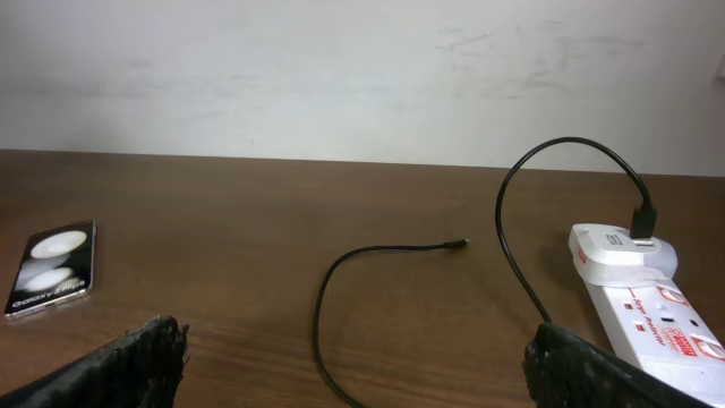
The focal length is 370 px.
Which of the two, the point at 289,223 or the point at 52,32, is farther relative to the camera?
the point at 52,32

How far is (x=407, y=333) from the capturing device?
311 millimetres

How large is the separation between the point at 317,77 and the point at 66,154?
0.577 m

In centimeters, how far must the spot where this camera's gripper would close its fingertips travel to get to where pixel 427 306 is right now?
25.8

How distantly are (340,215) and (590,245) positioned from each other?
0.932 ft

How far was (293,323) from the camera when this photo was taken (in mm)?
327

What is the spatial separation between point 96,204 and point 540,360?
2.089 ft

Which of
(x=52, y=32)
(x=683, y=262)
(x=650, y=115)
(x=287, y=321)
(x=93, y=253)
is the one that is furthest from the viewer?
(x=52, y=32)

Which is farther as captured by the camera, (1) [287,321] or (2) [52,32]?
(2) [52,32]

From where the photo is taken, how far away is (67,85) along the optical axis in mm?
692

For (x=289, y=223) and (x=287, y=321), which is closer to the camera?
(x=287, y=321)

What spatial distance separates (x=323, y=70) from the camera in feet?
1.893

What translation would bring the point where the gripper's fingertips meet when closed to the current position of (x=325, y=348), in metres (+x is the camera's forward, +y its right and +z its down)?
(0.207, -0.027, 0.085)

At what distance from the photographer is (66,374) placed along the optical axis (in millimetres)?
63

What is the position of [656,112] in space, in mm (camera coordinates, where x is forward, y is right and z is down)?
(505, 412, -125)

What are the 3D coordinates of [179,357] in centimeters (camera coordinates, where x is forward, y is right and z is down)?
(9.4, -4.6, 4.0)

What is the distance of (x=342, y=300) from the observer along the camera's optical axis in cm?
34.9

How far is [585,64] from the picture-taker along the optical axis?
0.496 m

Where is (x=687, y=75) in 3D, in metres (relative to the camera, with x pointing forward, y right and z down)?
(0.477, 0.430, -0.167)

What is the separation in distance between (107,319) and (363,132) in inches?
16.87

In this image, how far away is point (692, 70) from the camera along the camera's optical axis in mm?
474

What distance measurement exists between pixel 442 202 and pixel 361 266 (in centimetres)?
17.2

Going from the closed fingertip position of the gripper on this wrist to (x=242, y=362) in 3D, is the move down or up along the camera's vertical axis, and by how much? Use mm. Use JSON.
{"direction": "down", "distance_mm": 93}

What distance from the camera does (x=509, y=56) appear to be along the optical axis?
51.2 cm

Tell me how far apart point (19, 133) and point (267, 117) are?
0.579 metres

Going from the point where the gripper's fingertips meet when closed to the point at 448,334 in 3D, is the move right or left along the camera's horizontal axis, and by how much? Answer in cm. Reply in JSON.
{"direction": "right", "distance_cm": 7.5}

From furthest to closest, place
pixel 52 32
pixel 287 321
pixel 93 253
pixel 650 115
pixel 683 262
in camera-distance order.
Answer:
1. pixel 52 32
2. pixel 650 115
3. pixel 93 253
4. pixel 683 262
5. pixel 287 321
